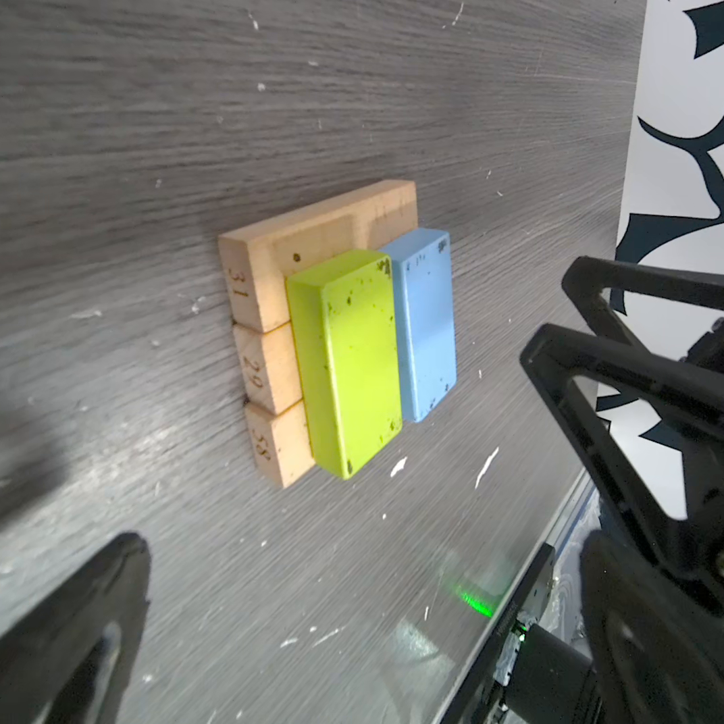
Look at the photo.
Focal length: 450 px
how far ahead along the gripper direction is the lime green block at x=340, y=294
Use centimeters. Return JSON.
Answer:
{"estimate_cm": 4.9}
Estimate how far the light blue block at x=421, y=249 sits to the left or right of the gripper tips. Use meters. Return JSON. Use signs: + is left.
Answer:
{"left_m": -0.022}
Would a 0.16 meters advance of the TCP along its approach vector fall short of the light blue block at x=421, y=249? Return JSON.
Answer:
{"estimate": false}
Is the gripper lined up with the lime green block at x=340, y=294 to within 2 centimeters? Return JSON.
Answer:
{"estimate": false}
